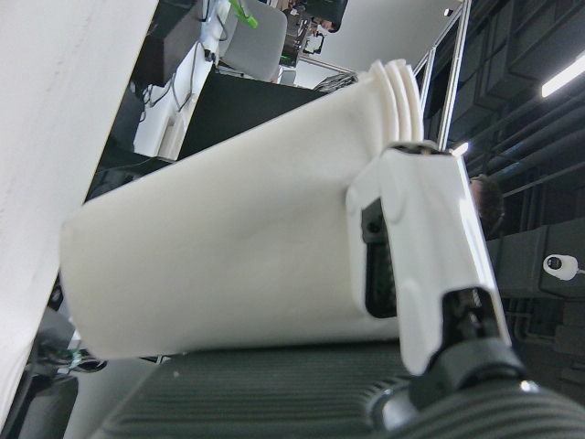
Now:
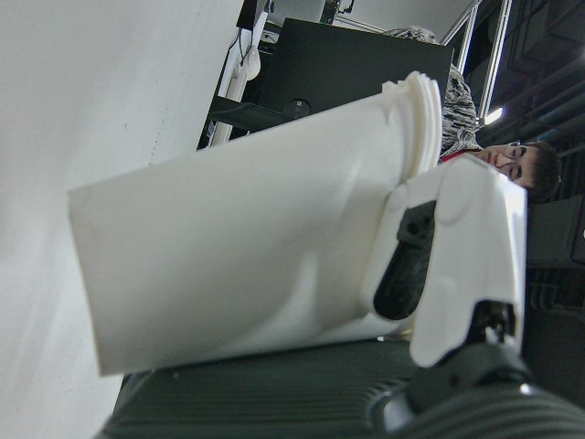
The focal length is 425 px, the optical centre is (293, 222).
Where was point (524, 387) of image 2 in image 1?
on the gripper
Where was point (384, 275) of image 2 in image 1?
moved
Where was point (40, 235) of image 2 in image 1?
out of view
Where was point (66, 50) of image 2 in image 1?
out of view
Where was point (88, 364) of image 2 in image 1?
out of view
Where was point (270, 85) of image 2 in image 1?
[190, 136]
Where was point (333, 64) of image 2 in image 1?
[251, 115]
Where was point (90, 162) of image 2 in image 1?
out of view
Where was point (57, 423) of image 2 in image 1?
out of view
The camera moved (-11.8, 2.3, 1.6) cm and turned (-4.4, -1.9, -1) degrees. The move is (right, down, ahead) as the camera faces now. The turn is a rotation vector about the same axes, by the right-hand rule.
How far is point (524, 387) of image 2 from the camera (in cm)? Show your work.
Same point in image 1: it moves with the camera, so can't triangulate
Depth ≈ 7.5 cm
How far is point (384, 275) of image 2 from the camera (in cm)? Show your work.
Same point in image 1: it moved, so can't triangulate
Depth ≈ 12.1 cm
